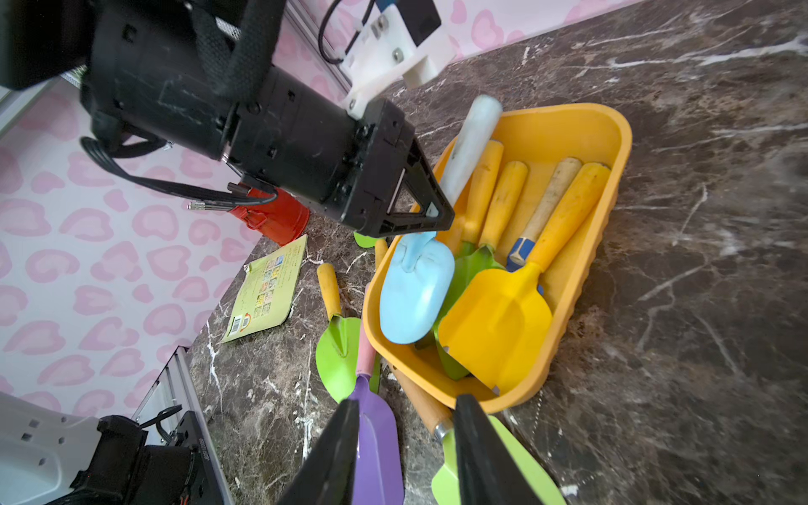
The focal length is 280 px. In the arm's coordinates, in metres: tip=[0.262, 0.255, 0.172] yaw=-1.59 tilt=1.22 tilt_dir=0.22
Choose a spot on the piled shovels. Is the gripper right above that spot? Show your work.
Piled shovels: pixel (494, 323)
Where the gripper would land: (527, 460)
Offset right in the picture ≈ 0.005 m, ignoring height (the point only appears left of the landing spot because of the viewpoint)
Offset up in the picture ≈ 0.080 m
Picture right, in the arm's axes = (cos(yaw), sin(yaw)) = (cos(-1.59), sin(-1.59)) = (-0.019, -1.000)
Picture up, in the arm's axes = (-sin(yaw), cos(yaw)) = (1.000, -0.019)
Move = offset right × picture right + offset up × picture up = 0.005 × (-0.019, -1.000) + 0.080 × (1.000, -0.019) = (0.080, -0.007) m
Goal = tip + move = (0.262, 0.255) + (0.080, -0.007) = (0.342, 0.248) m
Distance to move = √(0.080² + (-0.007)²) = 0.080 m
Lined up (within 0.02 m)? 0.080 ≥ 0.02, so no
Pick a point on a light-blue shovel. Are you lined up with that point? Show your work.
Light-blue shovel: pixel (414, 292)
Where the gripper would land: (527, 460)
Offset right in the picture ≈ -0.042 m
Offset up in the picture ≈ 0.102 m
Picture right, in the arm's axes = (cos(yaw), sin(yaw)) = (cos(-1.59), sin(-1.59)) = (-0.019, -1.000)
Picture up, in the arm's axes = (-sin(yaw), cos(yaw)) = (1.000, -0.019)
Move = offset right × picture right + offset up × picture up = -0.042 × (-0.019, -1.000) + 0.102 × (1.000, -0.019) = (0.103, 0.040) m
Goal = tip + move = (0.262, 0.255) + (0.103, 0.040) = (0.365, 0.295) m
Distance to move = √(0.103² + 0.040²) = 0.110 m
Lined up (within 0.02 m)? 0.110 ≥ 0.02, so no
